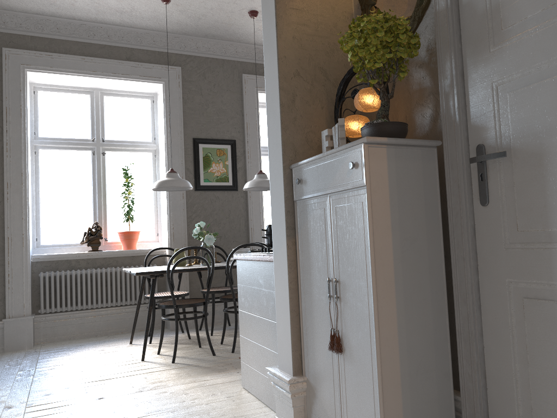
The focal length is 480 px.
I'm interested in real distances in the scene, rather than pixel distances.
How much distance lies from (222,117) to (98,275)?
2.26m

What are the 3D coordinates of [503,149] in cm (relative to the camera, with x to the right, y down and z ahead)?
(72, -21, 170)

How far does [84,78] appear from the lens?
5.16 meters

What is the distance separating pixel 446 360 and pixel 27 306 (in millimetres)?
4329

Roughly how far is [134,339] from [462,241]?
13.1ft

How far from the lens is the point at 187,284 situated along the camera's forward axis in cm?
540

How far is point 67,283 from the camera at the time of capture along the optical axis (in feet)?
16.4

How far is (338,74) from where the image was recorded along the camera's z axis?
250 centimetres

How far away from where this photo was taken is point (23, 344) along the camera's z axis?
15.2 feet

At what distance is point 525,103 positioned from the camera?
1608 millimetres

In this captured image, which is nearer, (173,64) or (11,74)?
(11,74)

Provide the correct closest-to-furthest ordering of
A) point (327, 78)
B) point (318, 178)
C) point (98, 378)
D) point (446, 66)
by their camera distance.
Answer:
point (446, 66)
point (318, 178)
point (327, 78)
point (98, 378)

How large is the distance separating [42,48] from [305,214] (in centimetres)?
419

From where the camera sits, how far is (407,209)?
1.82 meters

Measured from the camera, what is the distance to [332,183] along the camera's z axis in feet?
6.49

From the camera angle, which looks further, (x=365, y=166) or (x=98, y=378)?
(x=98, y=378)

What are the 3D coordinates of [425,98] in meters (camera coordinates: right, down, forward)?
(0.54, -0.48, 2.08)

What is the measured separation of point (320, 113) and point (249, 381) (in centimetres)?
169

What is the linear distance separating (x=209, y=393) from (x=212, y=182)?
121 inches

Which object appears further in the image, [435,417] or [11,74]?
[11,74]

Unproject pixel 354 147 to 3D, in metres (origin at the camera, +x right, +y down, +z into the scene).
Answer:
(0.21, -0.23, 1.82)

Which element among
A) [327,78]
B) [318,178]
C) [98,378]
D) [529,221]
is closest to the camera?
[529,221]

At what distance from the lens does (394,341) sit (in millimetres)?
1750
